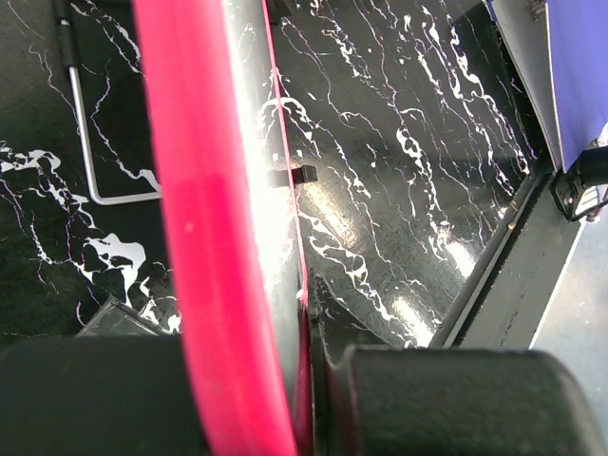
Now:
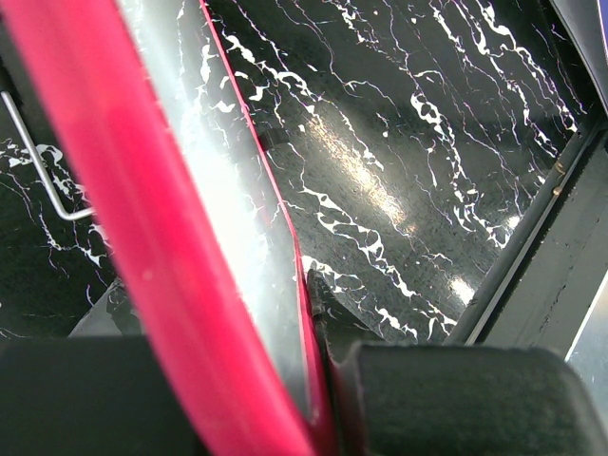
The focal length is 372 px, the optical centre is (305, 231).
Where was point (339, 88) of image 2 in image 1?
[335, 118]
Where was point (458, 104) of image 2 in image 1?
[435, 141]
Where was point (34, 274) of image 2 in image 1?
[20, 289]
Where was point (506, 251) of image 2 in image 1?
[470, 279]
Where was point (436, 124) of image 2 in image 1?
[417, 159]
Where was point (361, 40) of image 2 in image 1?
[356, 74]
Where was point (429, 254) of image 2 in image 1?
[407, 280]
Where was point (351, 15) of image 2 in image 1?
[348, 50]
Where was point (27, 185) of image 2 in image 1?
[19, 192]
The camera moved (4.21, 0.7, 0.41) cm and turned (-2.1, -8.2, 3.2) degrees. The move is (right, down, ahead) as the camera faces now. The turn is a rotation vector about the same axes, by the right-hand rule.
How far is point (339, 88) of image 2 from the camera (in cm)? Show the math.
Same point in image 1: (335, 118)
Lens distortion: small
Without the rotation = (335, 118) rotated by (2.1, 8.2, -3.2) degrees = (383, 97)
Shift in x = 383 - 339 = 44 px
Pixels from centre = 383 - 305 = 78 px
Depth = (focal length * move right - pixels from centre * move ahead) / shift = (372 * 4.21 - 78 * 0.41) / 44 = (1566.12 - 31.98) / 44 = 1534.14 / 44 = 34.9 cm
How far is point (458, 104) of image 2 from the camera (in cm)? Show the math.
Same point in image 1: (435, 141)
Lens distortion: small
Without the rotation = (435, 141) rotated by (2.1, 8.2, -3.2) degrees = (494, 111)
Shift in x = 494 - 458 = 36 px
Pixels from centre = 494 - 305 = 189 px
Depth = (focal length * move right - pixels from centre * move ahead) / shift = (372 * 4.21 - 189 * 0.41) / 36 = (1566.12 - 77.49) / 36 = 1488.63 / 36 = 41.4 cm
